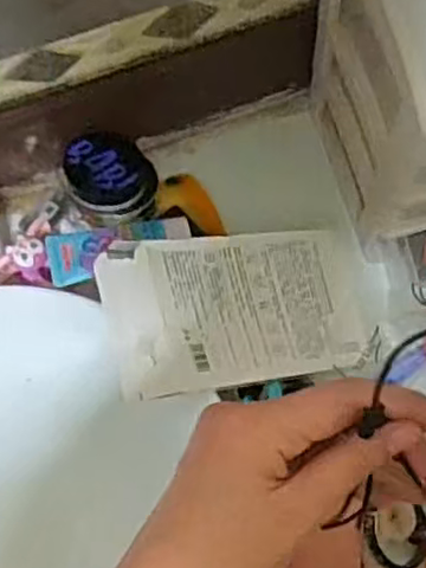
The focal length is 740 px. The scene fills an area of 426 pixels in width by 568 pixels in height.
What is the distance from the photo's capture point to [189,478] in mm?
283

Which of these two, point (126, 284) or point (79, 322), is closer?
point (126, 284)

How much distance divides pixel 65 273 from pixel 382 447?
16.20 inches

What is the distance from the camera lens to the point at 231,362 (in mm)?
578

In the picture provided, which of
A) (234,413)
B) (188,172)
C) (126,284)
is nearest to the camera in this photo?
(234,413)

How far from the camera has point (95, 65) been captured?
58.2 cm

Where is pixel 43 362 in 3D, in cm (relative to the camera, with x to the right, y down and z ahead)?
(-15.9, 7.7, 72.8)

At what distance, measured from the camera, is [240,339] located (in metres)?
0.591

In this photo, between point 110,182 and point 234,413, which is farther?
point 110,182

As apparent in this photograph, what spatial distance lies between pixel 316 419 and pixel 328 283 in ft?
1.204

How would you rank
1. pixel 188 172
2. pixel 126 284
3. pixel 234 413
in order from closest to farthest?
pixel 234 413, pixel 126 284, pixel 188 172

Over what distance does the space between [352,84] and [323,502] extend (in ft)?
1.296

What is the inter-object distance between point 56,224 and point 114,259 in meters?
0.128

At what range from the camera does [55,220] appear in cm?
69.6

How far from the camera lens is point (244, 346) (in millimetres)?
589

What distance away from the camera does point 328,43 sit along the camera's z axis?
606 mm

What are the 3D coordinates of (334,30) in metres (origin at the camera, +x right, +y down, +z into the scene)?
(0.093, -0.187, 0.587)

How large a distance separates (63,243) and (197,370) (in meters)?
0.173

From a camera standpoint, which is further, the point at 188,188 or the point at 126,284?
the point at 188,188

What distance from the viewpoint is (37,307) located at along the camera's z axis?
70.7 cm

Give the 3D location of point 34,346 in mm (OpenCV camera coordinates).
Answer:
(-163, 61, 719)

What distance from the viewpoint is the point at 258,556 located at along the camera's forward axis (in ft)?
0.902

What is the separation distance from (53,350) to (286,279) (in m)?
0.243
